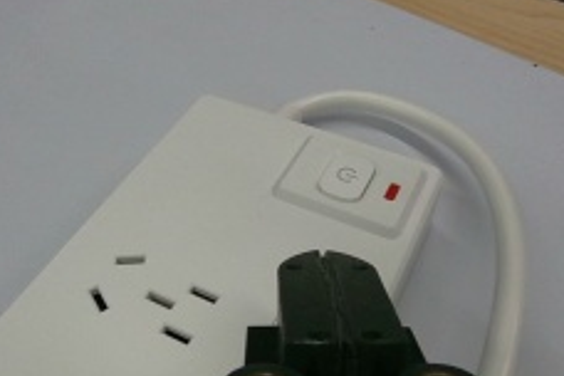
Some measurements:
Input: Which has more distance from the camera: the white power strip at pixel 105,357 or the power switch at pixel 347,174?
(1) the white power strip
(2) the power switch
Output: 2
Input: What's the power switch at pixel 347,174's width?
Output: 0.5 in
Input: Give an estimate of the distance between the white power strip at pixel 105,357 and the power switch at pixel 347,174.
(1) 1.4 in
(2) 3.2 in
(3) 2.1 in
(4) 0.9 in
Output: 2
